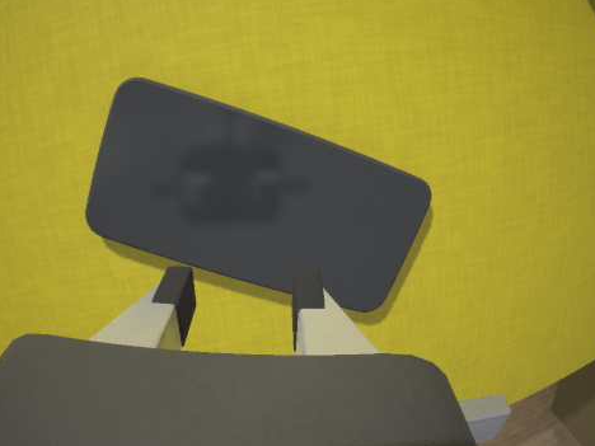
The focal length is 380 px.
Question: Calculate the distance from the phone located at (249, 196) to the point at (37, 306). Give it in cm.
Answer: 13.9 centimeters

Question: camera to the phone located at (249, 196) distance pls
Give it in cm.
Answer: 16.8 centimeters

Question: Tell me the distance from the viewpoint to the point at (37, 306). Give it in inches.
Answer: 7.0 inches

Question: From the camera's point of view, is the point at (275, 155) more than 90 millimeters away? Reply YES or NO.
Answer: YES

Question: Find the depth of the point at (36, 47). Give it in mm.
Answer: 137 millimeters

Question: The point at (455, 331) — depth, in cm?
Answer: 22.4 centimeters

